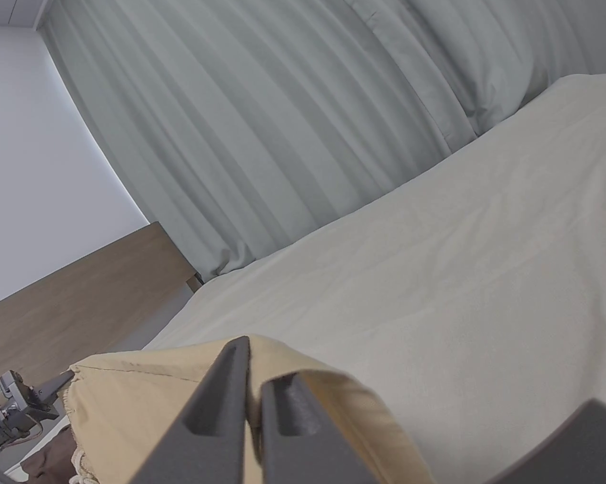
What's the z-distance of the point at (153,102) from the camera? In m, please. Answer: 0.958 m.
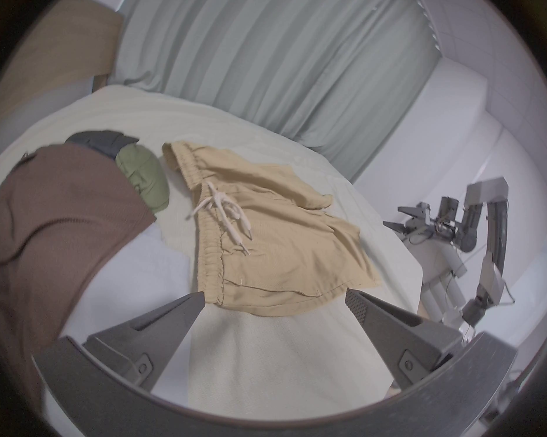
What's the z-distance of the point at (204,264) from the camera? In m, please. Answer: 0.165 m.
